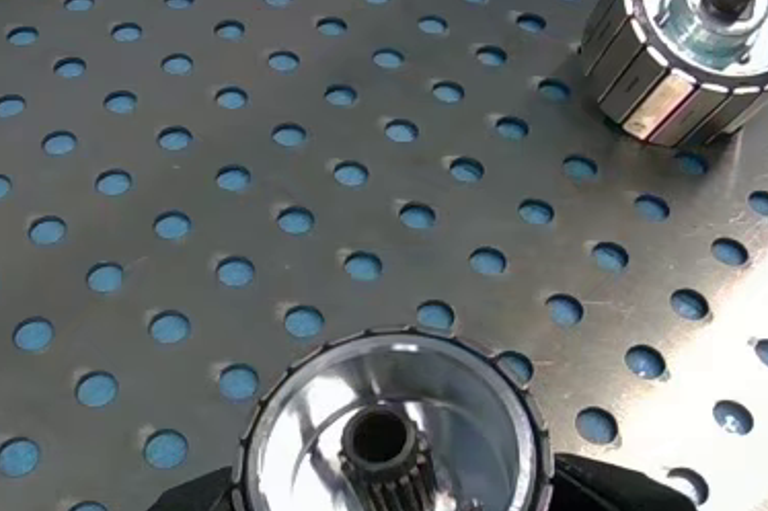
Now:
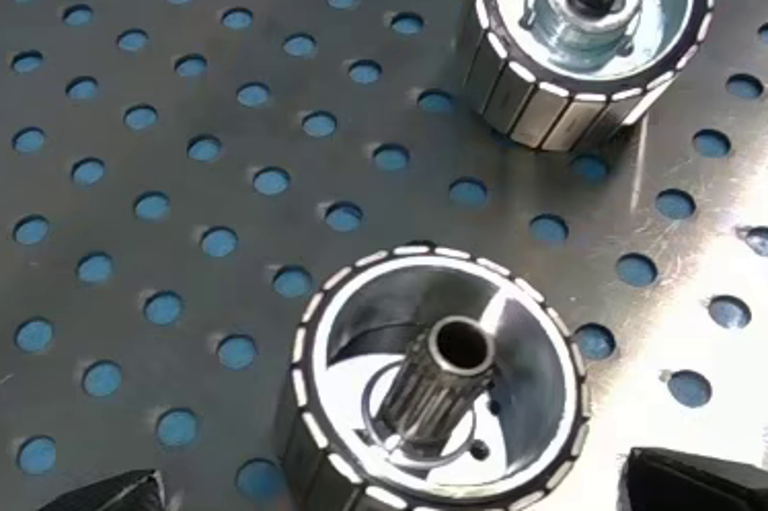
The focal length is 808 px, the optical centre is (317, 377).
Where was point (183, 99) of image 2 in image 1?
[324, 53]
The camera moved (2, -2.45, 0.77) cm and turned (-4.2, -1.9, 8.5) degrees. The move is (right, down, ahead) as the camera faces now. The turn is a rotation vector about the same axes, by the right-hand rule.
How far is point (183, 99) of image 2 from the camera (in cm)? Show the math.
Same point in image 1: (324, 53)
Lens distortion: small
With the camera's turn undone = (324, 53) rotated by (4.2, 1.9, -8.5) degrees = (297, -17)
Shift in y = -17 - 99 = -116 px
Pixels from centre = -17 - 377 = -394 px
Depth = (focal length · move down - pixels from centre · move ahead) / shift = (808 · (-2.45) - (-394) · 0.77) / (-116) = (-1979.6 - (-303.38)) / (-116) = -1676.22 / (-116) = 14.5 cm
